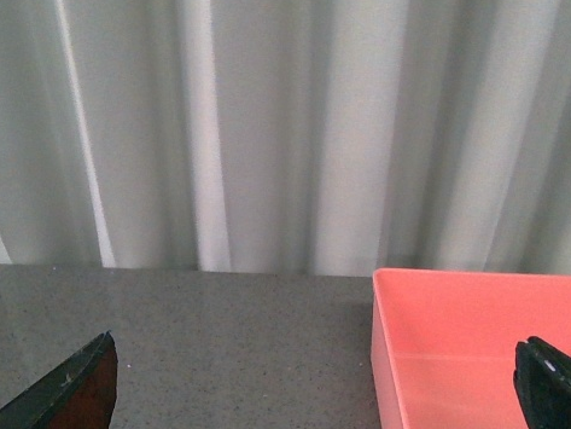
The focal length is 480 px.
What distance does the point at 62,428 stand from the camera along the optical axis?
75mm

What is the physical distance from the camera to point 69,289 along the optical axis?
0.607 m

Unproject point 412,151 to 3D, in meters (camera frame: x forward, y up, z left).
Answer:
(0.589, 0.075, -0.152)

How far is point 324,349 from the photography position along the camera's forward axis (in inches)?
20.29

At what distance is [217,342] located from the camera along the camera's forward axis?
0.522 meters

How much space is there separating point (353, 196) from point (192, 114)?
0.215 metres

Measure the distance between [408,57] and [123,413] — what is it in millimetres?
459

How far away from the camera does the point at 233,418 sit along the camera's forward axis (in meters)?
0.430

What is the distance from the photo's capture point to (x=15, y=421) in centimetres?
6.9

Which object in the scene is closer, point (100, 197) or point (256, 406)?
point (256, 406)

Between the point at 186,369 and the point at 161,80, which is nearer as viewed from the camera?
the point at 186,369

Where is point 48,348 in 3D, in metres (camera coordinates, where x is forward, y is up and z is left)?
(0.507, -0.146, 0.259)

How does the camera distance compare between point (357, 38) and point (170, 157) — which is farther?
point (170, 157)

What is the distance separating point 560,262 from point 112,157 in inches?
22.97

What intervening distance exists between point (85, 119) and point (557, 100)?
52.8 cm

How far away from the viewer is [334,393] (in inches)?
18.10

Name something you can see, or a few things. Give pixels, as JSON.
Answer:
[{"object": "pink bin", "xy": [484, 369]}]

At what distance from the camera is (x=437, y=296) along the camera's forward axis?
1.622 feet
